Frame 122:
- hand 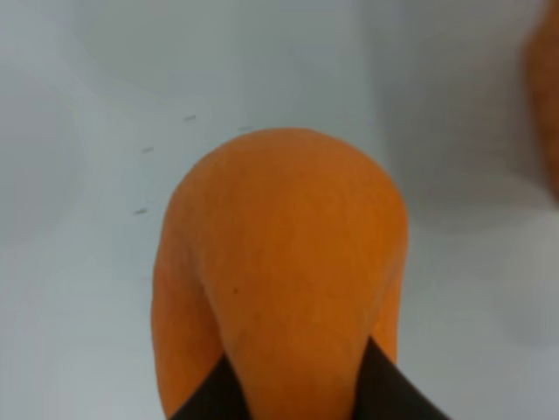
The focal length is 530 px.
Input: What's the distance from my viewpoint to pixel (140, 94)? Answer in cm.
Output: Approximately 29.9 cm.
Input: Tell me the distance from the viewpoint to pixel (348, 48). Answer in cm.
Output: Looks like 30.1 cm.
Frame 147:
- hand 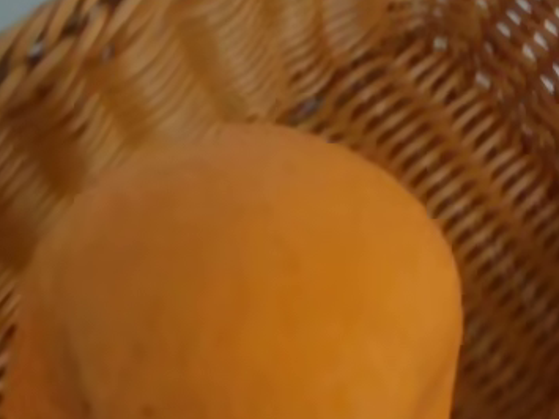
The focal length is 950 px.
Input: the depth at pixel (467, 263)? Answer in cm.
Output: It's about 28.4 cm away.
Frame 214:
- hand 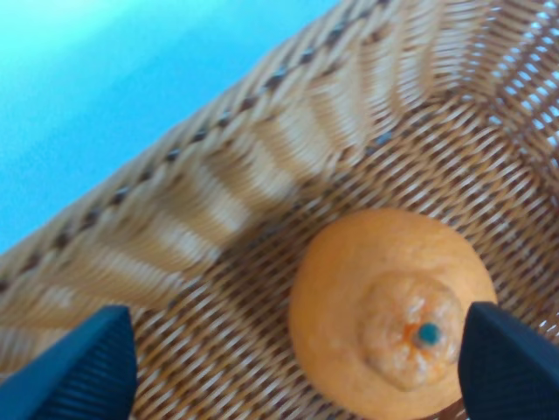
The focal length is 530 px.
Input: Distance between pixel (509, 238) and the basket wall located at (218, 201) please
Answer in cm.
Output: The distance is about 14.2 cm.
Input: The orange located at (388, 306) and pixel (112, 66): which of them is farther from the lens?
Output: Pixel (112, 66) sits farther back.
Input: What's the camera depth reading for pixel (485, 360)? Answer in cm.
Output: 11.0 cm from the camera.
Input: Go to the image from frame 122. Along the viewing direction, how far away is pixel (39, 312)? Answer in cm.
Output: It's 29.9 cm away.
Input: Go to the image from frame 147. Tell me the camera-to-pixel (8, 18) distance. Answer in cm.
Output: 28.5 cm or so.
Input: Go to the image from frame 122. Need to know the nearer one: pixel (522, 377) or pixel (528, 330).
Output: The nearer one is pixel (522, 377).
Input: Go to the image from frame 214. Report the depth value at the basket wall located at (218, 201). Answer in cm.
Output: Estimated at 20.3 cm.
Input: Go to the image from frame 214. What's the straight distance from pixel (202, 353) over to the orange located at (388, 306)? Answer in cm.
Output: About 10.3 cm, straight-line.
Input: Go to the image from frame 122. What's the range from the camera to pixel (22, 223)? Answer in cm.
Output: Estimated at 29.8 cm.
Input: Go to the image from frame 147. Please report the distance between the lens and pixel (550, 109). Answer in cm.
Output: It's about 28.7 cm away.
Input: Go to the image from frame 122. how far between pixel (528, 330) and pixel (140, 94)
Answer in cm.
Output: Just about 25.8 cm.
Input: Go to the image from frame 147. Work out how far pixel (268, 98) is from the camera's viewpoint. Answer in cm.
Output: Looks like 27.1 cm.
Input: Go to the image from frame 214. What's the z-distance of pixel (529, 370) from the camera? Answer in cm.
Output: Estimated at 9.4 cm.
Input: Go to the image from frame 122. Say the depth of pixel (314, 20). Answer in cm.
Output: The camera is 30.0 cm from pixel (314, 20).
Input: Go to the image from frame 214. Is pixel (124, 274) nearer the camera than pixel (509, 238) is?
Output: yes
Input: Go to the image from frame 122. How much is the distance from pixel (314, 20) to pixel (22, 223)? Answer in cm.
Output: Around 19.9 cm.
